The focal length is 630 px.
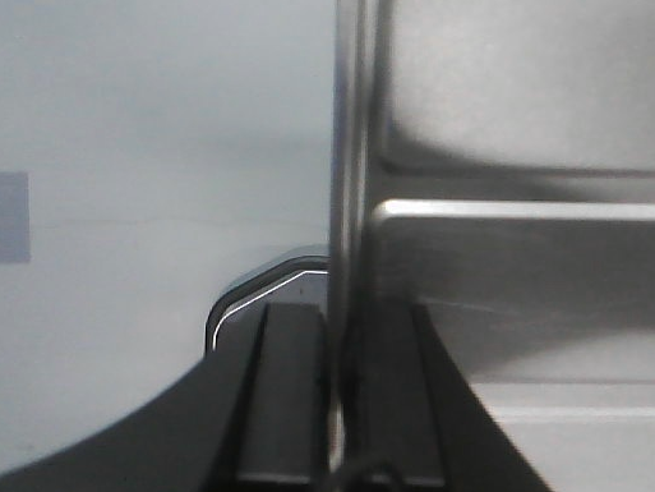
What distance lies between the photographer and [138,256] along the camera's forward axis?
35.37 inches

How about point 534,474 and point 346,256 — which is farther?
point 346,256

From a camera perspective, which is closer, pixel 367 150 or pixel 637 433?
pixel 367 150

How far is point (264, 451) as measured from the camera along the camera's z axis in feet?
0.253

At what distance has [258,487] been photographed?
74 millimetres

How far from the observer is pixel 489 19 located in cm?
11.2

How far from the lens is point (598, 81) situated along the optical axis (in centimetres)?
11.7

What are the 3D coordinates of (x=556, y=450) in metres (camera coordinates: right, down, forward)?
(0.051, 0.046, 0.145)

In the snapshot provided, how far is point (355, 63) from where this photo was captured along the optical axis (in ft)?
0.359

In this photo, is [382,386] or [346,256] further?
[346,256]

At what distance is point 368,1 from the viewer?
10.9 centimetres

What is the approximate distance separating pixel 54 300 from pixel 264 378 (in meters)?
0.901

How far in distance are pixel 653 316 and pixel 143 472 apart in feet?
0.375

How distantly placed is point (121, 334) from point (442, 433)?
0.897 meters

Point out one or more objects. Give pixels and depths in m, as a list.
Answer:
- tray (545, 87): 0.117 m

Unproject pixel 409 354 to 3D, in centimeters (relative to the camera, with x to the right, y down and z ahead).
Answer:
(1.2, 1.6, 9.4)

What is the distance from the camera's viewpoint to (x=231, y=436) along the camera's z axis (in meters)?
0.074

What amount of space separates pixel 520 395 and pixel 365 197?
0.196 ft
